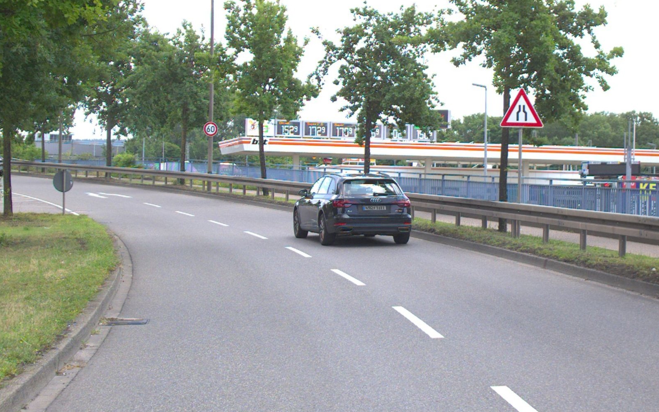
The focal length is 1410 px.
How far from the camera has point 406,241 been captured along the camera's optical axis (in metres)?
27.9

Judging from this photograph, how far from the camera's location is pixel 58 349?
11.3 meters

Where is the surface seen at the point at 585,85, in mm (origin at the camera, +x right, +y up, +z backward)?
(5273, 2477, -29078)

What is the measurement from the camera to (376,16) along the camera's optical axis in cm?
3922

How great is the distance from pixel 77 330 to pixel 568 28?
55.3 ft

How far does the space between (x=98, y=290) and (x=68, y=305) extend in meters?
1.87

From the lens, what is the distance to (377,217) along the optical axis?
26942 mm

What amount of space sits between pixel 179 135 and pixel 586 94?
128ft

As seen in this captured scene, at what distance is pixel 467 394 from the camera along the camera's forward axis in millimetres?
9705

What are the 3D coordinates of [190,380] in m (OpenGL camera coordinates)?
(-1.03, -1.28, -10.49)

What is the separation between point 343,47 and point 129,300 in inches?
1004

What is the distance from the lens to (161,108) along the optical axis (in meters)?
74.1

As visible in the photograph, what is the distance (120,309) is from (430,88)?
24.0 meters

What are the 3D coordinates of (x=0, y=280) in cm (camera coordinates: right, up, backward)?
(-427, -96, -1836)

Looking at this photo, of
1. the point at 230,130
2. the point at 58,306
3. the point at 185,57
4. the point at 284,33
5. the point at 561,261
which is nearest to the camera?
the point at 58,306

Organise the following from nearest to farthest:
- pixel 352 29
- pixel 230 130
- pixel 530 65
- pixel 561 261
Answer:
pixel 561 261, pixel 530 65, pixel 352 29, pixel 230 130

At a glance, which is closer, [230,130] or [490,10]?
[490,10]

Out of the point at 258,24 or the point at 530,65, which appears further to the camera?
the point at 258,24

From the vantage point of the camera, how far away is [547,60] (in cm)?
2711

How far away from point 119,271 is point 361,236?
1102 centimetres

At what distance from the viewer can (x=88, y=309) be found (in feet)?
46.4

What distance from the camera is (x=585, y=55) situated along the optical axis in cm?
2813
